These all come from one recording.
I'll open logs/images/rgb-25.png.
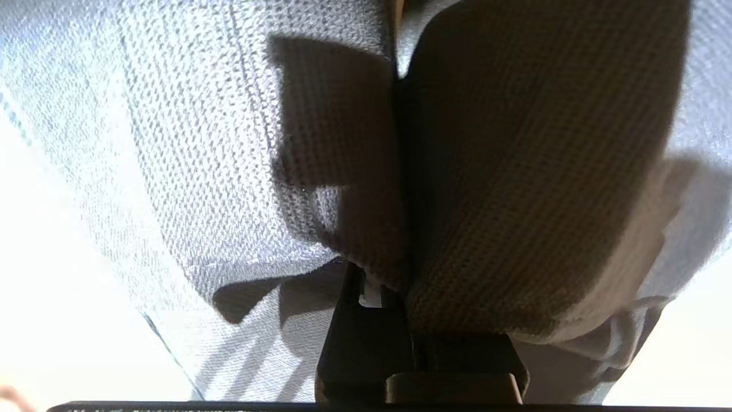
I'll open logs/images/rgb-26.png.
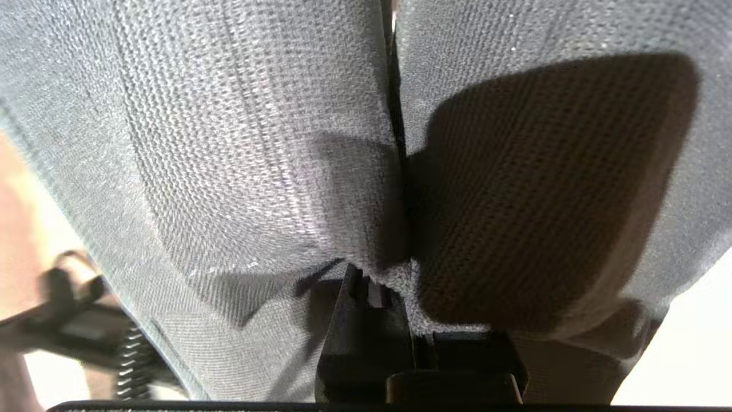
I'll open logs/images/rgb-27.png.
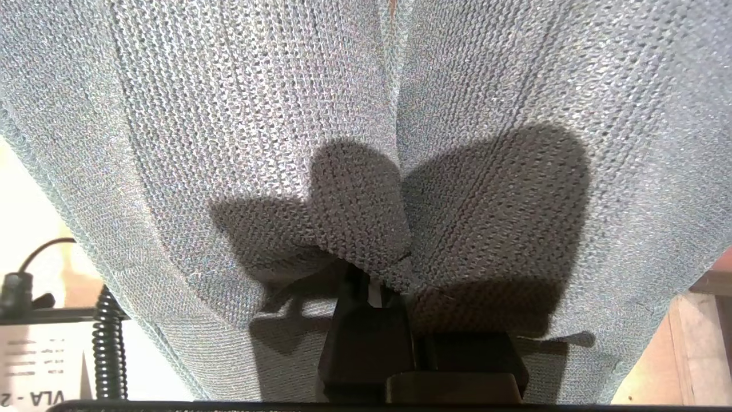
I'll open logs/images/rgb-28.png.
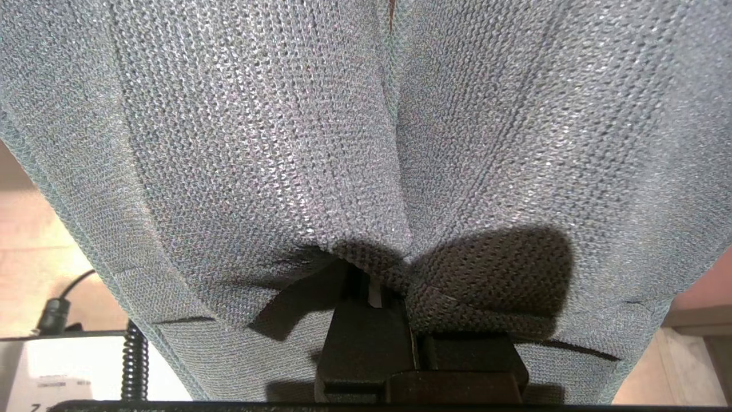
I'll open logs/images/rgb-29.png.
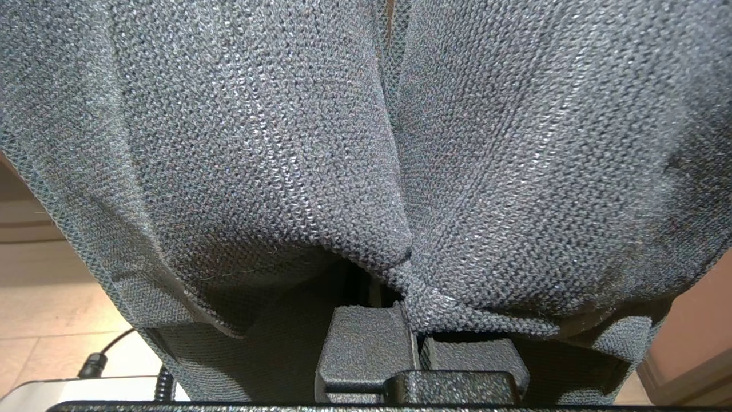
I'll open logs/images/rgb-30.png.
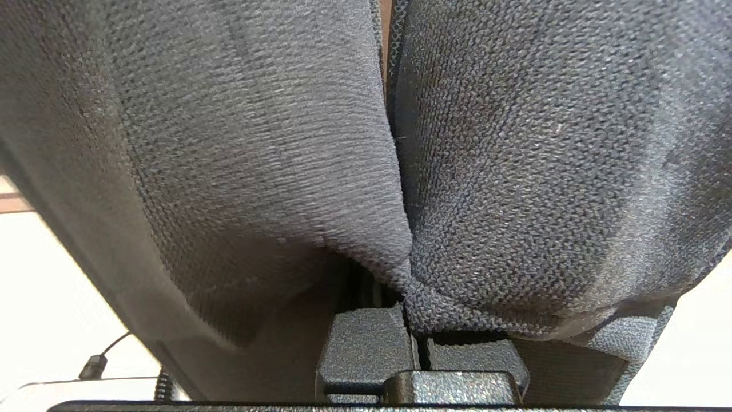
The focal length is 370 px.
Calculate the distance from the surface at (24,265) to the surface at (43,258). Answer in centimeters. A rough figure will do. Approx. 4 centimeters
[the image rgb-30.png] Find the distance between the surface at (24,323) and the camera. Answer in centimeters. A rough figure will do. Approx. 78 centimeters
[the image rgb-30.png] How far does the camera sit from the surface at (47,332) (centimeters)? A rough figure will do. Approx. 76 centimeters
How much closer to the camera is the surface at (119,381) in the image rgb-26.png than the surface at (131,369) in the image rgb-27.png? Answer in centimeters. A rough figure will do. 8 centimeters
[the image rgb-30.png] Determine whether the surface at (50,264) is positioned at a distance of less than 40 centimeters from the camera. No
